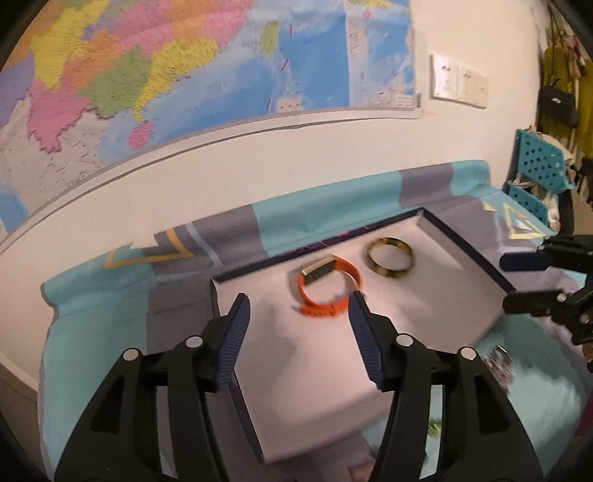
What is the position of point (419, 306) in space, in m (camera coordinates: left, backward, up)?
(-0.128, -0.209, -0.071)

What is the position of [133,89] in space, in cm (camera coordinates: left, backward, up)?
(18.4, -16.3, 16.7)

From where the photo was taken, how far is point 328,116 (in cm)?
27.4

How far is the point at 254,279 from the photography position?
244 millimetres

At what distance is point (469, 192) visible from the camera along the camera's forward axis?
41.1 cm

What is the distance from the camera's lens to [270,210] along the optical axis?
0.998ft

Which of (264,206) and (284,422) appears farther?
(264,206)

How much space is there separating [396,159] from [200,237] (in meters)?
0.336

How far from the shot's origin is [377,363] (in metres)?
0.071

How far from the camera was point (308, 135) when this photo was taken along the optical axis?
28.1 centimetres

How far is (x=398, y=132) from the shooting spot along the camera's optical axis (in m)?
0.324

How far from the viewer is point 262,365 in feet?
0.584

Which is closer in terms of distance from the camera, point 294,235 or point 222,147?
point 222,147

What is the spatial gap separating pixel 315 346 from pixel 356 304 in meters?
0.107

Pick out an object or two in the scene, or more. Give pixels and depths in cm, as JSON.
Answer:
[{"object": "white wall", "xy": [259, 163], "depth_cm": 28.1}]

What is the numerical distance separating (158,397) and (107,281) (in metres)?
0.206

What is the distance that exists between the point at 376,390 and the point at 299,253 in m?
0.163

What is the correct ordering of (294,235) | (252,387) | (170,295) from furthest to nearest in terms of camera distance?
(294,235)
(170,295)
(252,387)
